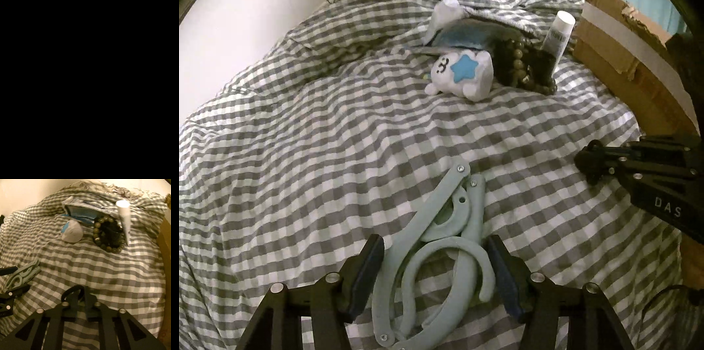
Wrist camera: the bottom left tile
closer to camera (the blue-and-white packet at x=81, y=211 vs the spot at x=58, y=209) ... blue-and-white packet at x=81, y=211
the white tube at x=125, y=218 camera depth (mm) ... 89
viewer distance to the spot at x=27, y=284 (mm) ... 117
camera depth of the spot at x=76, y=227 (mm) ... 144
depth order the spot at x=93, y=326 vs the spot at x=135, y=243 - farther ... spot at x=135, y=243
